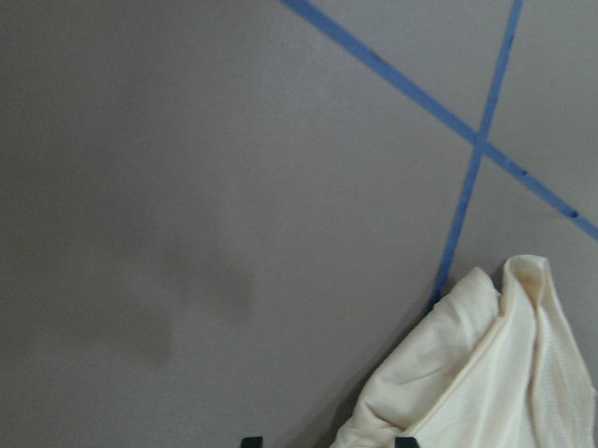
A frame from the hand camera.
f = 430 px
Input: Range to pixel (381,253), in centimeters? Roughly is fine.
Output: 26 cm
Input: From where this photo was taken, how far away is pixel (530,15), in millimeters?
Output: 315 mm
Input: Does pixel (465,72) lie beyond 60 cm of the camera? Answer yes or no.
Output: no
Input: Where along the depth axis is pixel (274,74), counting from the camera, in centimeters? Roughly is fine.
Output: 22 cm
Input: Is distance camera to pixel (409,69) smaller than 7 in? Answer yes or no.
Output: no
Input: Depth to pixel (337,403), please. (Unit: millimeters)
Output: 248 mm
